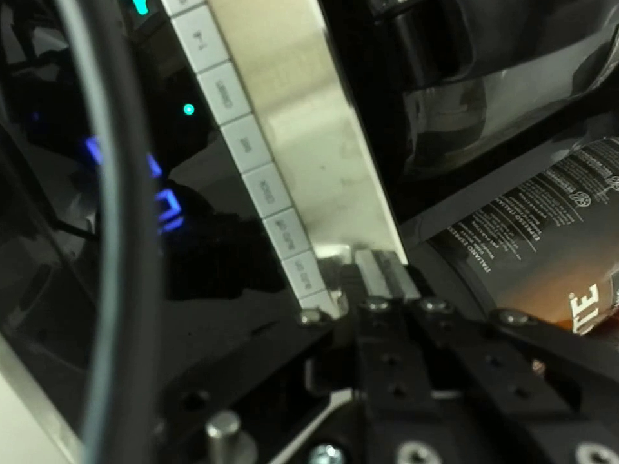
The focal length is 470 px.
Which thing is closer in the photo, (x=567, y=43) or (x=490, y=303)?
(x=567, y=43)

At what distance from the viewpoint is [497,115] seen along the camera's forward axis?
0.231m

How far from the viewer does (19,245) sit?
5.59 inches

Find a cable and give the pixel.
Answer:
(120, 290)

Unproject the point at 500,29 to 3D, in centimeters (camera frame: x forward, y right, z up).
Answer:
(13.8, 5.5, 5.8)

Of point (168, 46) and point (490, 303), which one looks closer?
point (168, 46)

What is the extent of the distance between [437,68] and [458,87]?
0.059 metres

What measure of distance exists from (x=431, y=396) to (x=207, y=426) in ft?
0.136

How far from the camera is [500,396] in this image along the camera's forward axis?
8.8 centimetres

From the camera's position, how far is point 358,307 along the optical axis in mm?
130

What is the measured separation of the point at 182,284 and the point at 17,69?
0.079 m

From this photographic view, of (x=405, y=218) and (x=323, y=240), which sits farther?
(x=405, y=218)

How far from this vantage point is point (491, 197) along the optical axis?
283mm

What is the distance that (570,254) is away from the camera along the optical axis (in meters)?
0.293

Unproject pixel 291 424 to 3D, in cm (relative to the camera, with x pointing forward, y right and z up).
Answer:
(11.6, -0.5, -4.7)

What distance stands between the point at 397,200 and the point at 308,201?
105 millimetres

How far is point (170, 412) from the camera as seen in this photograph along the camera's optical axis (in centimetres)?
8.8

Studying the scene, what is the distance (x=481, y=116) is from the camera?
0.745ft
